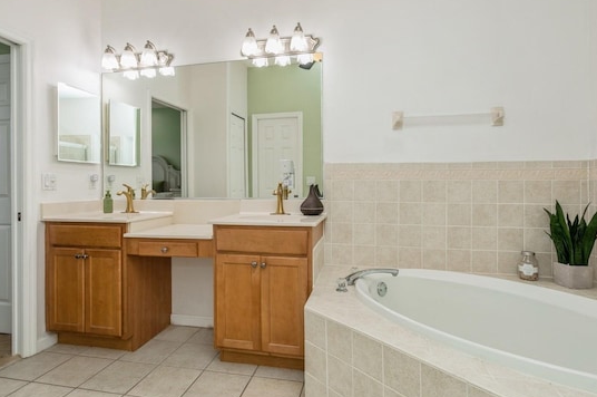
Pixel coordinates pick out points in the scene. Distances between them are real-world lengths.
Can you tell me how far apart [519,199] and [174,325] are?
261 cm

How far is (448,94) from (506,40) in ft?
1.52

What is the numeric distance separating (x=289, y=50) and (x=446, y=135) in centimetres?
123

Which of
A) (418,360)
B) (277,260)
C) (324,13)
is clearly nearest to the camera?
(418,360)

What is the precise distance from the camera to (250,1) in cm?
252

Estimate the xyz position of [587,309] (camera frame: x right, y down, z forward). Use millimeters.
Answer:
(1311, 500, 1609)

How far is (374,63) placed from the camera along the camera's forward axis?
2.33m

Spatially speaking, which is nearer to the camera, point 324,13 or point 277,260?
point 277,260

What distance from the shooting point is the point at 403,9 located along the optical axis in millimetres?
2277

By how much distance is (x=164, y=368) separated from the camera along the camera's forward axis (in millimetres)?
2070

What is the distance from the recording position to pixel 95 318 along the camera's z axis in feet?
7.39

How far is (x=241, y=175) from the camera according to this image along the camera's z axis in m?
2.56

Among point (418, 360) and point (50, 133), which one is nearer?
point (418, 360)

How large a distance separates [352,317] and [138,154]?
216cm

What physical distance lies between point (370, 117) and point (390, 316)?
138 cm

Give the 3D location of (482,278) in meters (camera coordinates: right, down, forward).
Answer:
(1.05, 0.45, 2.00)

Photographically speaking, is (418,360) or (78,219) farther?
(78,219)

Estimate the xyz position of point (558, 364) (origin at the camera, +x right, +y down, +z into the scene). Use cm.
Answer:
(117, 74, 160)

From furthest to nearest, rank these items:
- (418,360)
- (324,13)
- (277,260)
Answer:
1. (324,13)
2. (277,260)
3. (418,360)

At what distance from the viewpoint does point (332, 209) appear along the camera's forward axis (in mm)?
2425

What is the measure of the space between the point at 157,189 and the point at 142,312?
931 millimetres

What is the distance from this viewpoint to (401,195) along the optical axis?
2.32 m

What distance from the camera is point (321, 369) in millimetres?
1562
